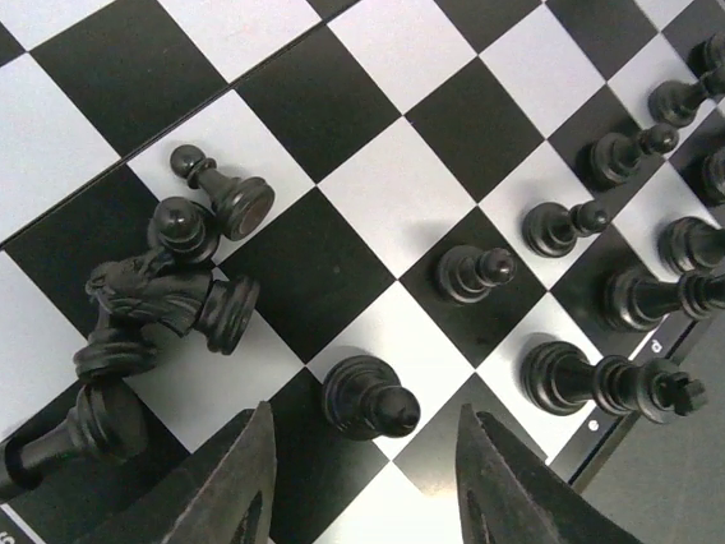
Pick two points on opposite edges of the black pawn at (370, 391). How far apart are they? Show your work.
Actual size: about 1.9 cm
Edge pixels: (370, 356), (370, 438)
Size in the image = 438 - 356 = 82 px
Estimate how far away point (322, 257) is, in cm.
12.4
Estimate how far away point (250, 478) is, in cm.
8.3
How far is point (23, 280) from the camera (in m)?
0.106
